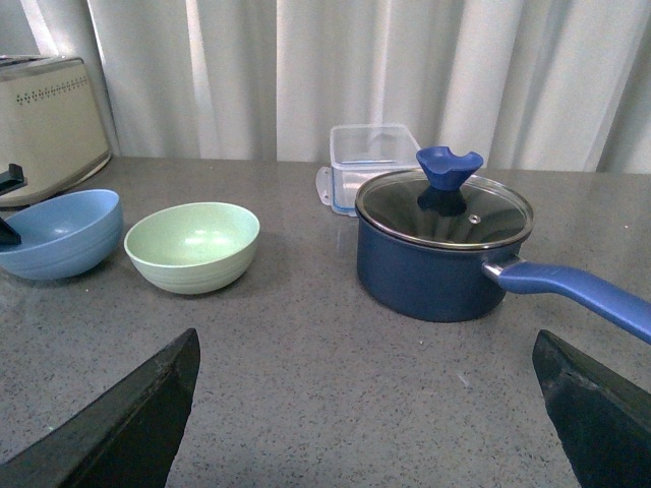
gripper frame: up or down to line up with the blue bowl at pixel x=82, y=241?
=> down
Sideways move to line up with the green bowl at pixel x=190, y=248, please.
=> 16.7cm left
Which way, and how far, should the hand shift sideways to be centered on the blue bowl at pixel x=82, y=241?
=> 24.8cm left
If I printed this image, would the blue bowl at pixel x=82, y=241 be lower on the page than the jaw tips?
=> no
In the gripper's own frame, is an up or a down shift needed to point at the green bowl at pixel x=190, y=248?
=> down
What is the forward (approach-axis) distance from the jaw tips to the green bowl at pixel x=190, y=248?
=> 33.2cm
